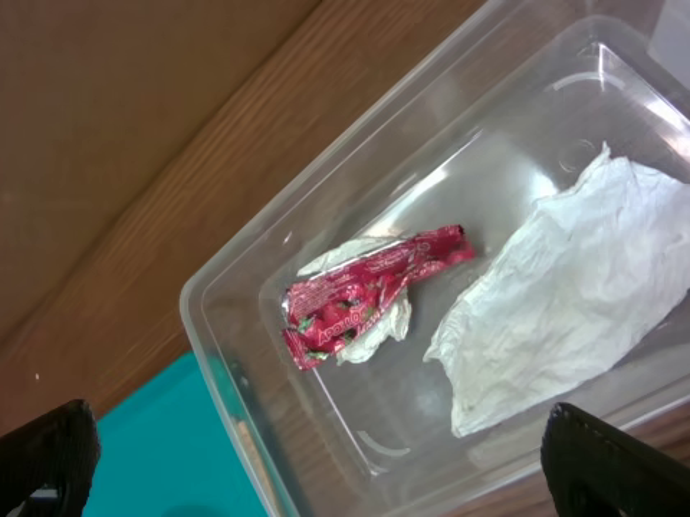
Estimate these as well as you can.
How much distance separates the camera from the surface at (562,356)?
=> 27 centimetres
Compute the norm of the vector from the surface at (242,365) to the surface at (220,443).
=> 7 centimetres
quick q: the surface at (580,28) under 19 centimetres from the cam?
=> No
